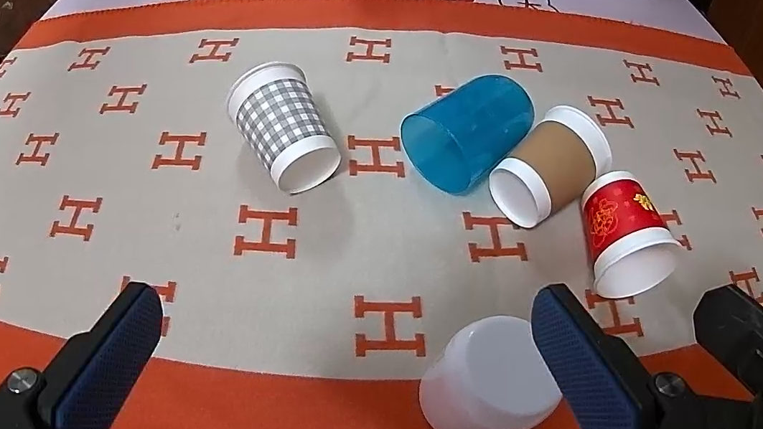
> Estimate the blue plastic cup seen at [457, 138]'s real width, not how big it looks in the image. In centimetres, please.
Probably around 6.6 cm.
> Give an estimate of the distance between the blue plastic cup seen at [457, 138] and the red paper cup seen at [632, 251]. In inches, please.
Roughly 5.8 in in a straight line.
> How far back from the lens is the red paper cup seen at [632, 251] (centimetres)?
It's roughly 23.6 cm from the lens.
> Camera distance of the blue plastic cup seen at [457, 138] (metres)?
About 0.304 m.
